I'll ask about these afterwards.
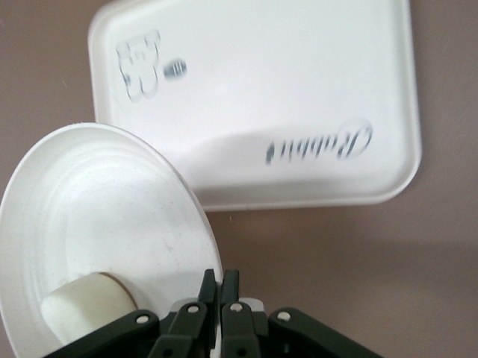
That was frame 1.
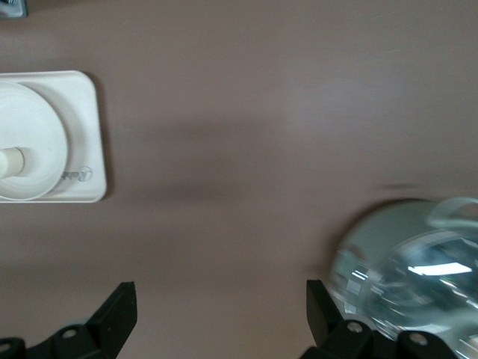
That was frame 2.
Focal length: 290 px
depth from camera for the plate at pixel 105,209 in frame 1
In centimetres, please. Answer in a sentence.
The camera is separated from the plate at pixel 105,209 in frame 1 by 19.0 centimetres.

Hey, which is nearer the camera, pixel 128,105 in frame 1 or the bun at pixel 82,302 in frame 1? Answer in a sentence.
From the camera's viewpoint, the closer of pixel 128,105 in frame 1 and the bun at pixel 82,302 in frame 1 is the bun at pixel 82,302 in frame 1.

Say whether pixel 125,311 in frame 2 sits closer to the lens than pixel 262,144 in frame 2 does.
Yes

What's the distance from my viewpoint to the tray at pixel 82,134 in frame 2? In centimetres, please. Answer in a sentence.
The camera is separated from the tray at pixel 82,134 in frame 2 by 48.9 centimetres.

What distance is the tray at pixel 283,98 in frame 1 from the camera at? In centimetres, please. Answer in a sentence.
Relative to the camera, the tray at pixel 283,98 in frame 1 sits at a depth of 24.2 centimetres.

